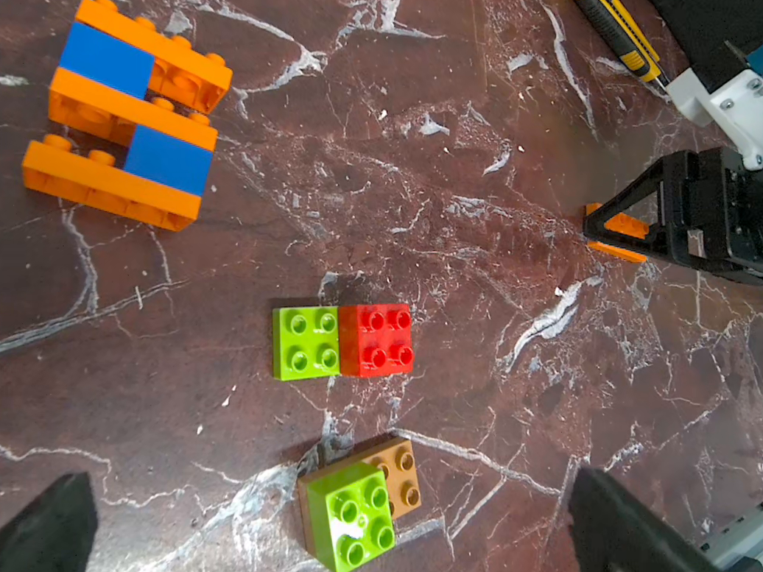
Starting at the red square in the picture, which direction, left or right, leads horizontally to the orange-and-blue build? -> Left.
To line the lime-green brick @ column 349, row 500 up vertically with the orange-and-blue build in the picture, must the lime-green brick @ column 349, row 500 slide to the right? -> No.
